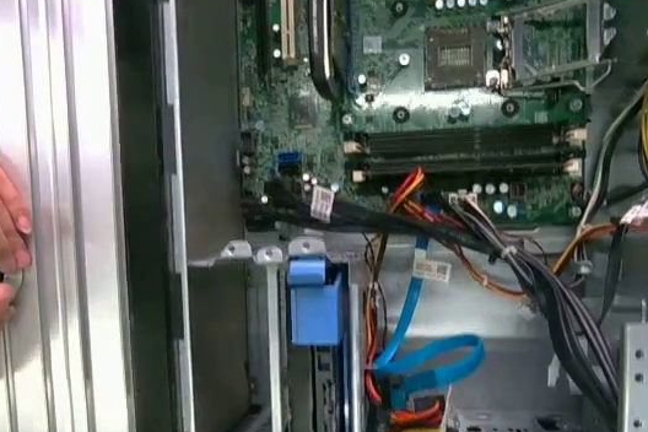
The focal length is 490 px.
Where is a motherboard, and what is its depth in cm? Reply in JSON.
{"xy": [371, 85], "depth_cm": 35.0}
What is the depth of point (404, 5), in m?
0.34
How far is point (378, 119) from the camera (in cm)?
35.1
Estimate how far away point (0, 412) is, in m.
0.45
